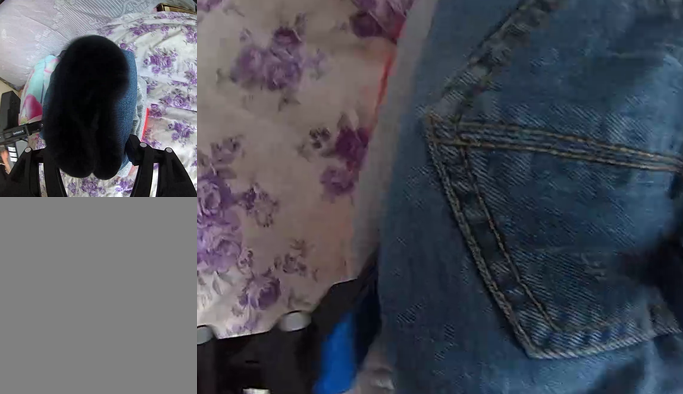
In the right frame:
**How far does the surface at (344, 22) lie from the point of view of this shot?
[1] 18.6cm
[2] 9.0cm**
1

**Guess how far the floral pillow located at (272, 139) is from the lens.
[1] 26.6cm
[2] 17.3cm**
2

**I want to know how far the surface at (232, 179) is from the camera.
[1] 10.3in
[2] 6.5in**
2

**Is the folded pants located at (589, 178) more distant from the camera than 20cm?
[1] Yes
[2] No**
2

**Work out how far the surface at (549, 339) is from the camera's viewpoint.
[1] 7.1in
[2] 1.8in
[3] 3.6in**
3

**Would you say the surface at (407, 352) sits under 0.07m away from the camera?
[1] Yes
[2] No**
2

